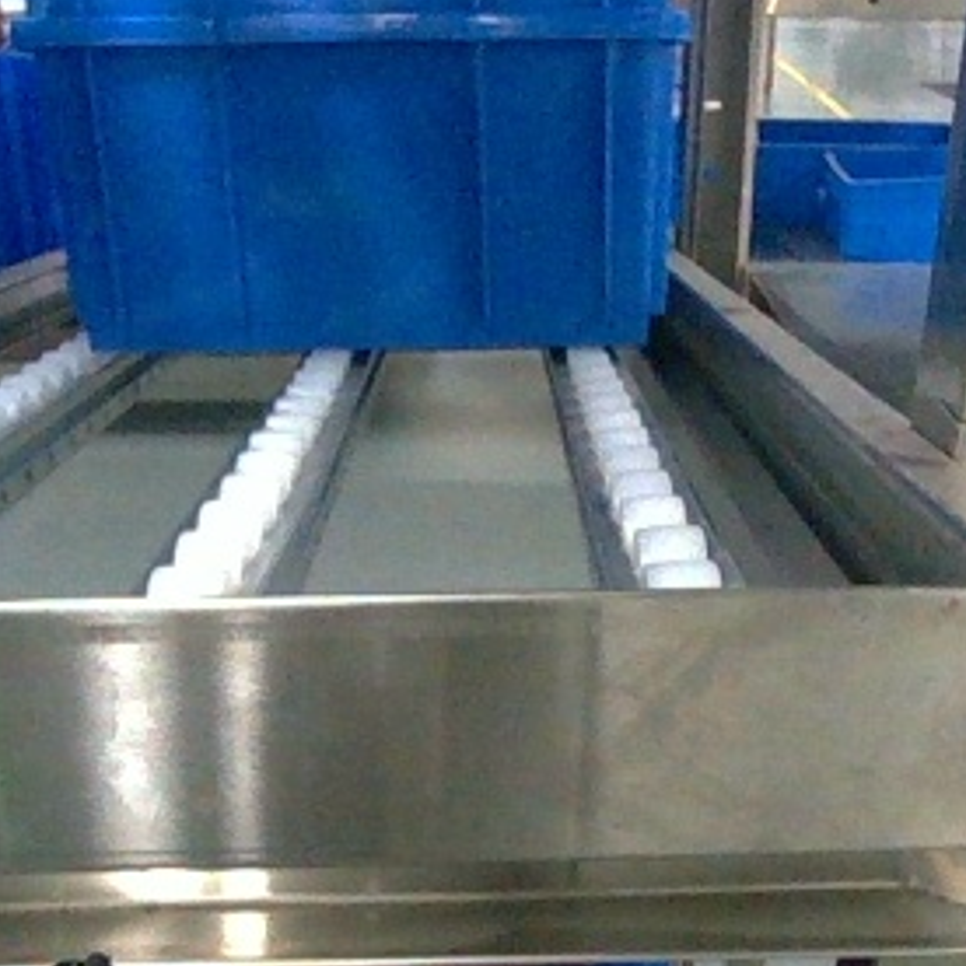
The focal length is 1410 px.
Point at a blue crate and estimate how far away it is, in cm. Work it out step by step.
Position in the image: (390, 180)
Edge pixels: (64, 188), (665, 177)
Apparent size = sqrt((665 - 64)^2 + (188 - 177)^2) = 601 px
Actual size ≈ 31.5 cm
Distance = focal length * actual size / apparent size = 1410 * 31.5 / 601 = 73.9 cm
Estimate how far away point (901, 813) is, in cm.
33.2
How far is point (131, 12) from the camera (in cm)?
69.7
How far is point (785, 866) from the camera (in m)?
0.355
